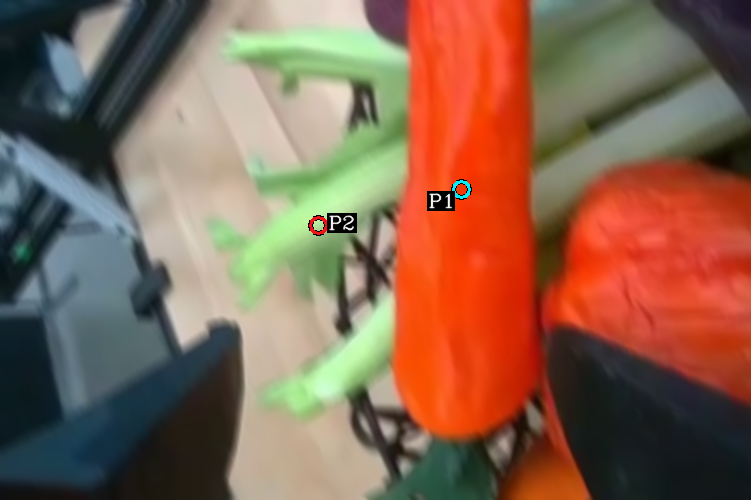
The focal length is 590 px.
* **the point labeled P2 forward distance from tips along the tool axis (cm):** 8.7
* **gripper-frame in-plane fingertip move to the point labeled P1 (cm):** 1.6 right, 2.0 up
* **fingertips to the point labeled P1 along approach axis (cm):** 3.8
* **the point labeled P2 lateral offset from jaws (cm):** 2.0 left
